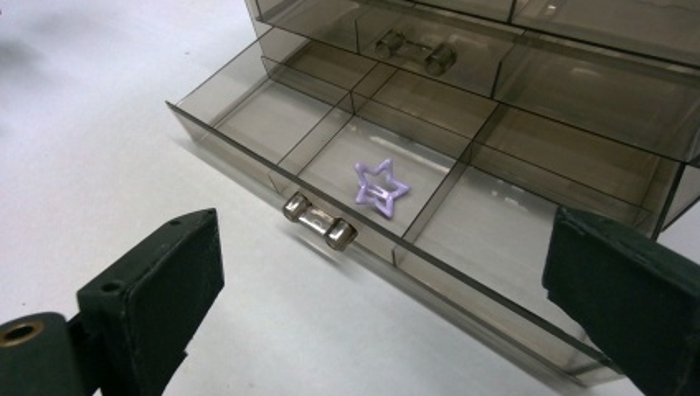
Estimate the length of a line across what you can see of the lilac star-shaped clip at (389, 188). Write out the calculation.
Actual size ~ 2.4 cm
Edges: (360, 188), (408, 188)
Apparent size = 408 - 360 = 48 px
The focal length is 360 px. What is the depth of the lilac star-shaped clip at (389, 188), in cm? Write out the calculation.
Depth = focal length * actual size / apparent size = 360 * 2.4 / 48 = 18.0 cm
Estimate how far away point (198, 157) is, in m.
0.21
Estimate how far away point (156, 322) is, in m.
0.06
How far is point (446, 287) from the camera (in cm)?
13.5
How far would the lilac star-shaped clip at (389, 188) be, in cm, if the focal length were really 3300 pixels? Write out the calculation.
Depth = focal length * actual size / apparent size = 3300 * 2.4 / 48 = 165.0 cm
